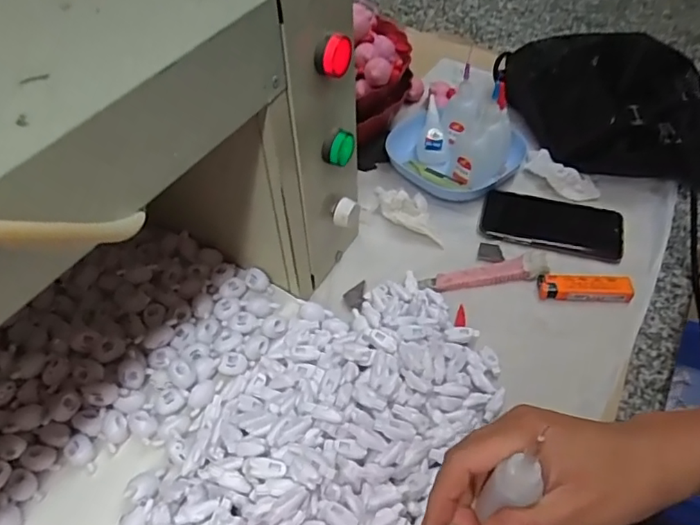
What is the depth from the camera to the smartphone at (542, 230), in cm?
56.2
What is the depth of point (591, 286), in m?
0.498
